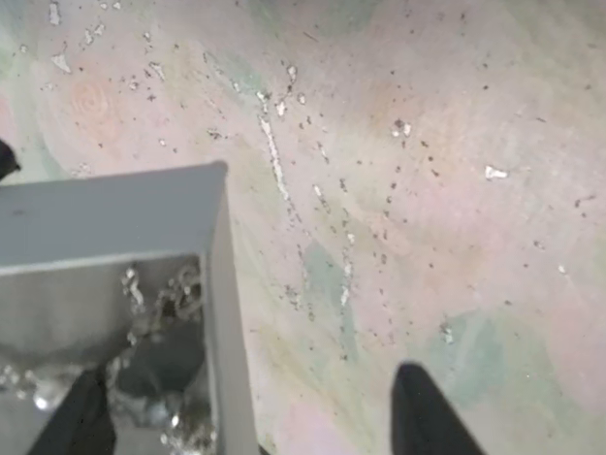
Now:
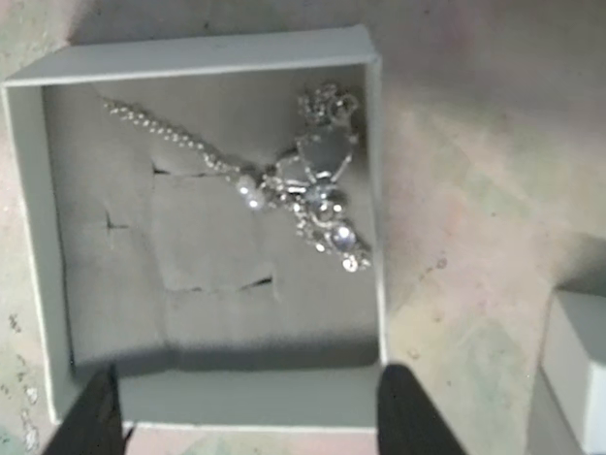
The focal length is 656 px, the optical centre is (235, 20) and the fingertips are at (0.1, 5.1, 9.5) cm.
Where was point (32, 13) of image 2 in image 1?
out of view
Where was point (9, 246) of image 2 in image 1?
[345, 128]
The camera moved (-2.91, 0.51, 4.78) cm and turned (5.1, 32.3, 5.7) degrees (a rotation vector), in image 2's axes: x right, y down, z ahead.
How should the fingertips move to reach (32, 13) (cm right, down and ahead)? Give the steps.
In image 1: out of view, so can't triangulate
Depth ≈ 15.7 cm
Right of the camera = (x - centre x) × depth / focal length = (32 - 235) × 15.7 / 656 = -4.9 cm
Down from the camera = (y - centre y) × depth / focal length = (13 - 20) × 15.7 / 656 = -0.2 cm
From the fingertips = (right, down, depth) - fingertips = (-4.9, -0.2, 15.7) - (0.1, 5.1, 9.5) = (-5.0, -5.3, 6.2) cm
Would the fingertips close on that exact spot? no
